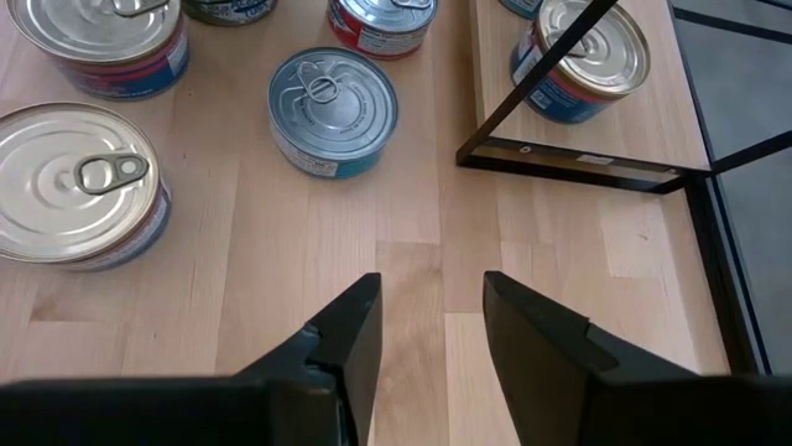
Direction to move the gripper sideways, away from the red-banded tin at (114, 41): right.
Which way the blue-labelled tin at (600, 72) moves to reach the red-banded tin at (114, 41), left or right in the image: left.
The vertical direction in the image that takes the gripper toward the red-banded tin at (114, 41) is up.
